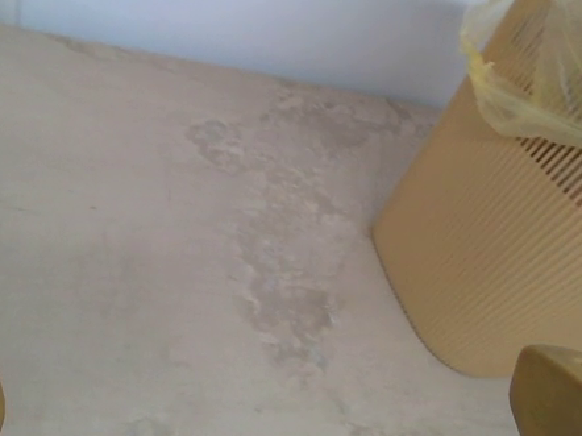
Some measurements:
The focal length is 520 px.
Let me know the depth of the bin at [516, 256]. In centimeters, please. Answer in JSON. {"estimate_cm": 37.0}
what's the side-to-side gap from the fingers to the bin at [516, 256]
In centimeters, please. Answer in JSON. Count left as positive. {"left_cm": -19.3}
